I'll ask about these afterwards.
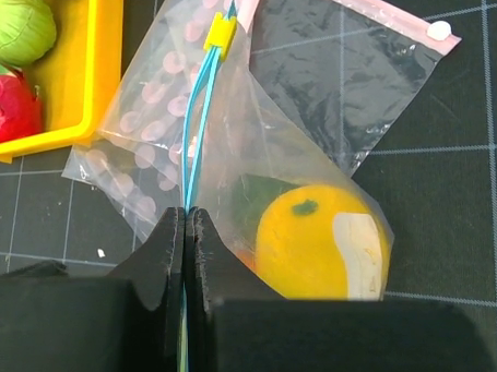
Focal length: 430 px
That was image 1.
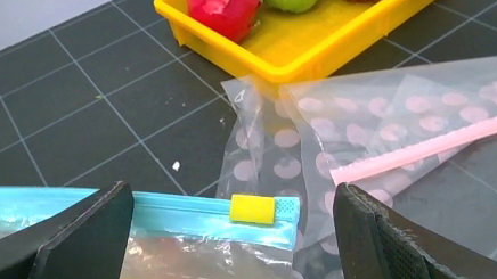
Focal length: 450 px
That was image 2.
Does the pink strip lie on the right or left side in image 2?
right
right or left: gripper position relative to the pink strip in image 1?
left
